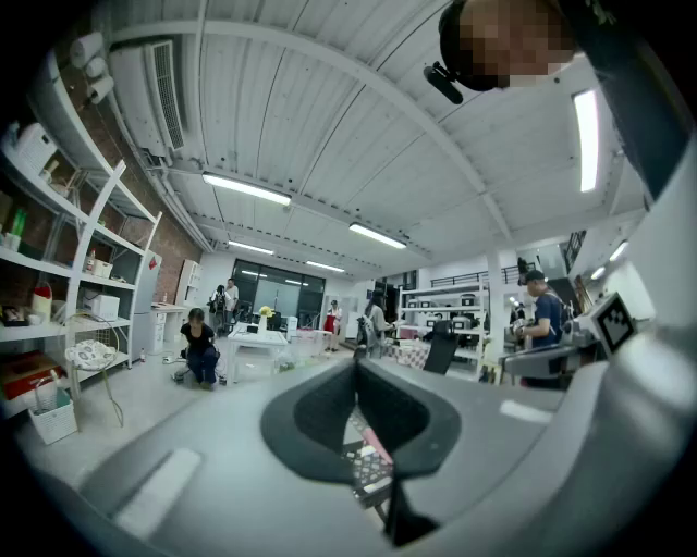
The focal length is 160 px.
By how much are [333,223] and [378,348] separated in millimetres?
2417

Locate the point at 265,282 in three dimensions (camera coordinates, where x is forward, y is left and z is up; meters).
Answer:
(4.569, 2.601, -0.117)

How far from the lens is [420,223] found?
9.054ft

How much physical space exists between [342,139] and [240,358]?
2488mm

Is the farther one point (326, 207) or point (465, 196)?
point (326, 207)

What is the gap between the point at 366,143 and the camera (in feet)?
4.791

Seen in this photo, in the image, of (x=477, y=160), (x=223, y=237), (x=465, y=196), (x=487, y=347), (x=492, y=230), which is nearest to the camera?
(x=477, y=160)

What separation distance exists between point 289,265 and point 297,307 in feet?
4.327

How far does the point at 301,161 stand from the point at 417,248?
10.097ft

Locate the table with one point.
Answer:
(367, 466)

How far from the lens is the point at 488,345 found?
5.388 feet

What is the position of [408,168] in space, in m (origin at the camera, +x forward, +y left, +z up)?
(1.705, -0.684, 1.337)

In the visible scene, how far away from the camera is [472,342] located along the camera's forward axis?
314.1cm

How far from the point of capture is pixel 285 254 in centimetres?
459.1

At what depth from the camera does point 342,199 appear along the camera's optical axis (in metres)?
2.442

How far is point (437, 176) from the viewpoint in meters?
1.747

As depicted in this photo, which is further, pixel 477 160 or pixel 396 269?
pixel 396 269

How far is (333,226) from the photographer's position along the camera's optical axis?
328.3cm
